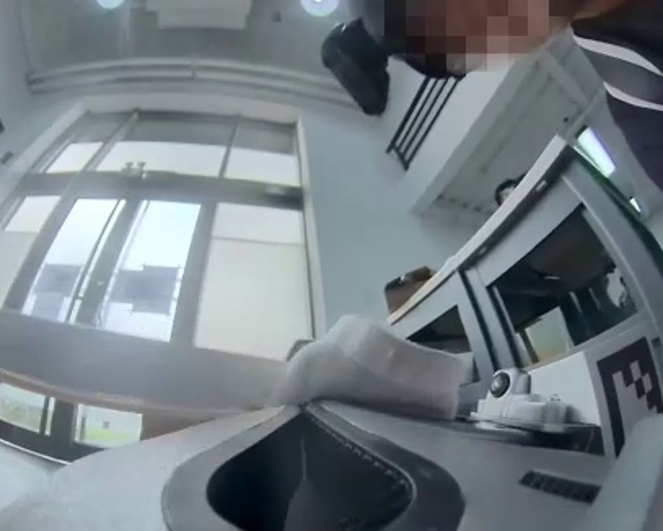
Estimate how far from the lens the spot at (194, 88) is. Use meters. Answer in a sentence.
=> The camera sees the spot at (194, 88) at a depth of 3.070 m.
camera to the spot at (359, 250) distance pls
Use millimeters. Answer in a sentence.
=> From the lens, the spot at (359, 250) is about 2189 mm away.
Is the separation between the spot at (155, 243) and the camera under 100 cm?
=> no
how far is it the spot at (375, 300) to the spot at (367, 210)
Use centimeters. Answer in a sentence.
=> The spot at (367, 210) lies at a distance from the spot at (375, 300) of about 103.5 cm.
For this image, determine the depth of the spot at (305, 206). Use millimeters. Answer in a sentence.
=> From where the picture was taken, the spot at (305, 206) is about 2550 mm away.
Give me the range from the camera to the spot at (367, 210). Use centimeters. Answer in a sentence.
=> In this image, the depth of the spot at (367, 210) is roughly 254.2 cm.
